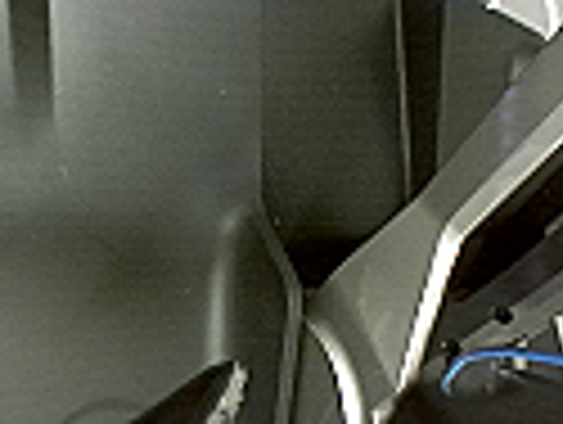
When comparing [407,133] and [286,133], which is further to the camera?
[407,133]

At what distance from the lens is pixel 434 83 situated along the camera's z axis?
373 mm

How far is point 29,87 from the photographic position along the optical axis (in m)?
0.195

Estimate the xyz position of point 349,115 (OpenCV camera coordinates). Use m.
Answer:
(0.059, -0.085, 0.356)

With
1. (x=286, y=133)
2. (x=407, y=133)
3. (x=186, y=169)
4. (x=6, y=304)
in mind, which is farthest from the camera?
(x=407, y=133)

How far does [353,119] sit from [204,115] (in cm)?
15.9

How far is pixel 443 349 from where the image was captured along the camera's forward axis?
20.0 centimetres

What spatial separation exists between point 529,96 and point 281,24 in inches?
8.09

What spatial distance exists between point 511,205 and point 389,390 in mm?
110

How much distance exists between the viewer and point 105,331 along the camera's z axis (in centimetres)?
22.1

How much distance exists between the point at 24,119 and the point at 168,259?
102mm

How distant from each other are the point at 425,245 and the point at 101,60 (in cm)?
19.3

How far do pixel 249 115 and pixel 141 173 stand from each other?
0.259 ft

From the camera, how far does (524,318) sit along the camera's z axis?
183mm

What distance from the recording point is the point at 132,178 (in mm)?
224

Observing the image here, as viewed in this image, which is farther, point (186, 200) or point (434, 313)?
point (186, 200)

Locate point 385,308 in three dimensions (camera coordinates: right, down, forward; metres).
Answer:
(0.055, 0.052, 0.214)

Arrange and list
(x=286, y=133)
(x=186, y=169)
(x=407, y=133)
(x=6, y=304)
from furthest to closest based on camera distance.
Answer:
(x=407, y=133) > (x=286, y=133) > (x=186, y=169) > (x=6, y=304)

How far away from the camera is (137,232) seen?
22.7cm

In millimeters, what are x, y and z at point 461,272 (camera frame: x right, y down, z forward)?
(92, 31, 205)

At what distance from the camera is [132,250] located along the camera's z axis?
0.743 feet

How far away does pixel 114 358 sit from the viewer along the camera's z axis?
22.5 centimetres

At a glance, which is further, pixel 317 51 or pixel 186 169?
pixel 317 51
